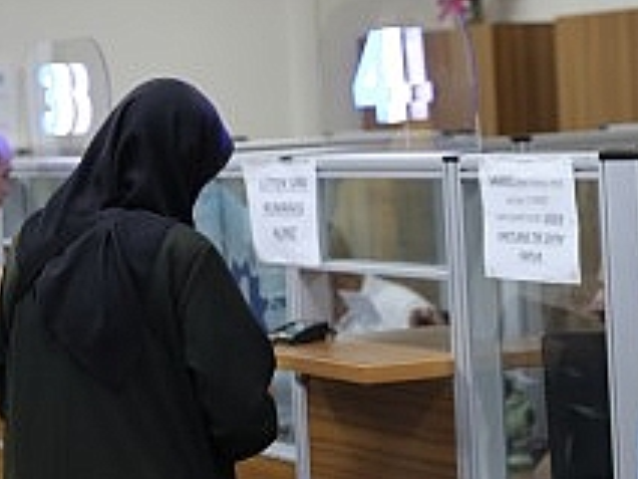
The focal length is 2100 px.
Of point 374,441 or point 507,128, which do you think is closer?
point 374,441

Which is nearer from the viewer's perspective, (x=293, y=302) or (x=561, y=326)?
(x=561, y=326)

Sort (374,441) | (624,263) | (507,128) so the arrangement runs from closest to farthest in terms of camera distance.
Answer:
(624,263)
(374,441)
(507,128)

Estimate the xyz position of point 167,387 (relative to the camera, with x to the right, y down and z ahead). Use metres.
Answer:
(-0.22, 0.22, 3.10)

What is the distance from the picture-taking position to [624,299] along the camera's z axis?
3031 mm

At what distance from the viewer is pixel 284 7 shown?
9808 millimetres

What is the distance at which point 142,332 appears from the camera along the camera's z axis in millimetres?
3085

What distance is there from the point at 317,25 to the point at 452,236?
6476mm

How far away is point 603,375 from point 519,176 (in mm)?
333

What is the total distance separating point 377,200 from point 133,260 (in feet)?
3.73

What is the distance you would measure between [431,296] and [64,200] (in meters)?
1.20

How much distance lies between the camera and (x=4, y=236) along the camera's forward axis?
5.23 meters

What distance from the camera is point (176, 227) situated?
3.11 m

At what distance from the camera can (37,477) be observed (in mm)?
3188

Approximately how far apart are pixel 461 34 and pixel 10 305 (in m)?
1.58

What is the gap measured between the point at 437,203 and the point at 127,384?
766mm

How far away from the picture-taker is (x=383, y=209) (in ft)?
13.5

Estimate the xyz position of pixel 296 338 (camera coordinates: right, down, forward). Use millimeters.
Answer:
(-40, 177, 3756)

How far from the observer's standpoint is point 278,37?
979 cm

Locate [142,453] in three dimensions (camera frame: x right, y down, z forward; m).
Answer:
(-0.26, 0.31, 3.12)

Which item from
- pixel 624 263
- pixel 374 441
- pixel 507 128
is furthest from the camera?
pixel 507 128

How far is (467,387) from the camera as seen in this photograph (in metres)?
3.42

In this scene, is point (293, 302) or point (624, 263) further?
point (293, 302)
